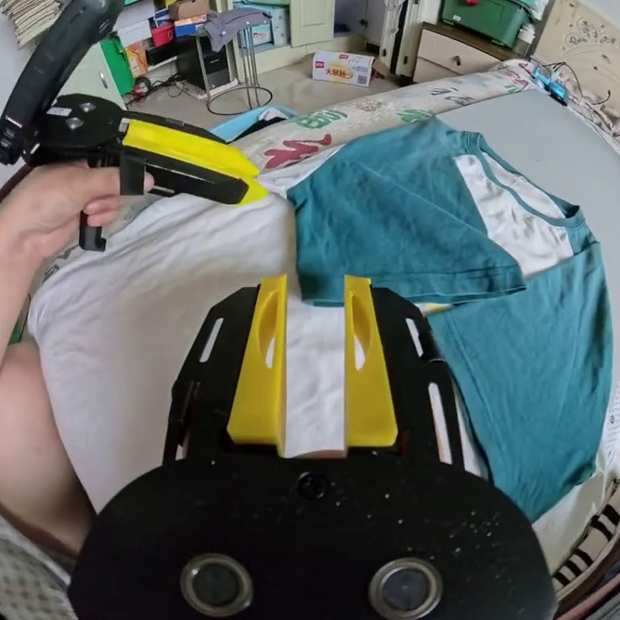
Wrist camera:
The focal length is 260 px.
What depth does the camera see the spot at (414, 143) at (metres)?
That's 0.285 m.
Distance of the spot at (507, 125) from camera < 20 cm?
no
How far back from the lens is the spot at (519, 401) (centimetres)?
Roughly 17.5 cm from the viewpoint.
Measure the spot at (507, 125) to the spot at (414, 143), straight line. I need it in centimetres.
Around 33.1 cm.
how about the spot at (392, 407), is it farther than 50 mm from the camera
yes
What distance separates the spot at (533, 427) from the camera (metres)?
Looks like 0.164 m.
